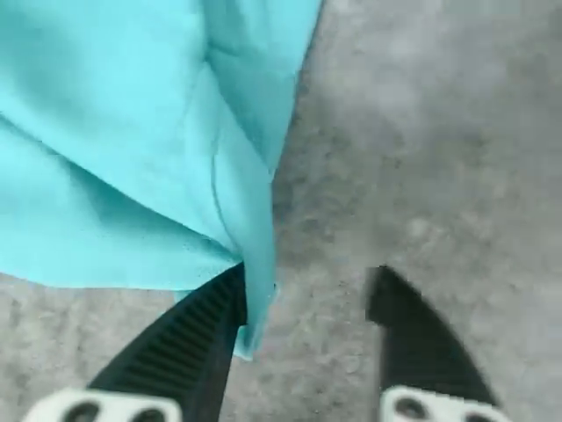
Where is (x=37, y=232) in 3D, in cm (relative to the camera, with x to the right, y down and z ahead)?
(-8.7, 0.7, 13.7)

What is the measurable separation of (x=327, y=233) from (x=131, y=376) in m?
0.089

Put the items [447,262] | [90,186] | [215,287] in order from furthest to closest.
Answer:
[447,262] → [90,186] → [215,287]

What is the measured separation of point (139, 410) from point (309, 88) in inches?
4.03

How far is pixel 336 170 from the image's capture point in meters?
0.143

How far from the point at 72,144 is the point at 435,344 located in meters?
0.122

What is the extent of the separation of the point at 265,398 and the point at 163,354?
0.364 feet

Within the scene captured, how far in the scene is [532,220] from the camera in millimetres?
153

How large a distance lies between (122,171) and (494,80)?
12.7cm

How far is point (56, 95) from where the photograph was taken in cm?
12.5

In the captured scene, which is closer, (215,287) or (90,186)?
(215,287)

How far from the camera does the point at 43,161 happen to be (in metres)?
0.132

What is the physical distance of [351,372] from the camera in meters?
0.179

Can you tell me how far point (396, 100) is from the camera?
13.3 cm

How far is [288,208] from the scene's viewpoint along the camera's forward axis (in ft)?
0.486

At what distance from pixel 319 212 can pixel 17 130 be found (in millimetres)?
106

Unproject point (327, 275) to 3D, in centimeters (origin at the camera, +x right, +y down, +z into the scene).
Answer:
(1.5, 2.6, 15.9)

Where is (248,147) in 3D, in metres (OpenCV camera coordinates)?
(-0.013, -0.021, 0.130)

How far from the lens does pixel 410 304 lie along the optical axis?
0.355 ft

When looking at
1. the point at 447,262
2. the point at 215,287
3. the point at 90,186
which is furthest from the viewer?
the point at 447,262

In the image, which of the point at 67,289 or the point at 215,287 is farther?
the point at 67,289

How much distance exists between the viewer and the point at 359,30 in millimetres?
125
